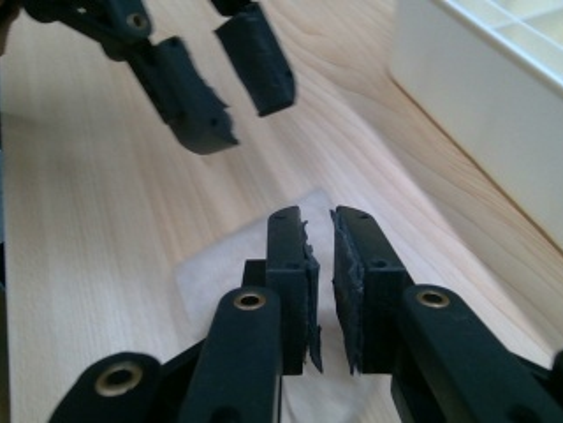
distance camera the spot at (264, 145)
In centimeters, please. No need to be exact. Write numbers in words.
twenty-five centimetres
Checking: how far is the sock at pixel (217, 265) from my camera right now? In centimeters, please. No need to be exact. Write numbers in words.
twenty centimetres
Tell me the distance from the camera to the spot at (280, 131). In centimeters, please. No need to be exact. Write numbers in words.
twenty-six centimetres
How far is it from the spot at (106, 191) over to the spot at (7, 351)? In centimeters, please. No need to be exact. Write numbers in words.
ten centimetres
Can you see whether the spot at (7, 351) or the spot at (106, 191) is farther from the camera?
the spot at (106, 191)
Tell me how far into the scene the spot at (305, 150) sits, measured from the camera. In centimeters, please. No need to be exact. Write numbers in words.
twenty-five centimetres
What's the distance to the spot at (505, 388) from the camera position? In centimeters, please. No need to be exact. Write numbers in words.
five centimetres
